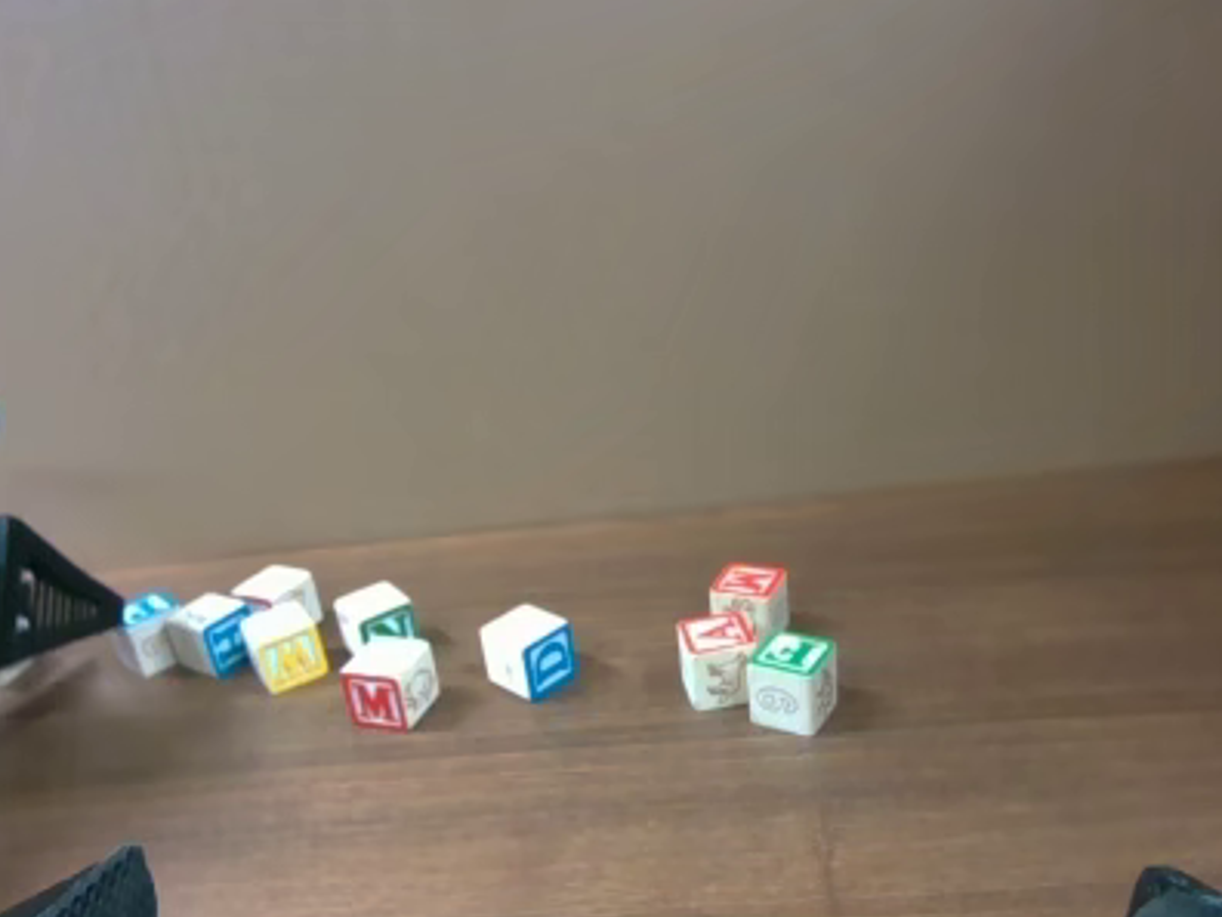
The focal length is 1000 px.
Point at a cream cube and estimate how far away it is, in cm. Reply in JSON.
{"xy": [529, 637], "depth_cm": 45.7}
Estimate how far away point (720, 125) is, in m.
0.546
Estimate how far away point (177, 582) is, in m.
0.623
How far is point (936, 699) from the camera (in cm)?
43.3
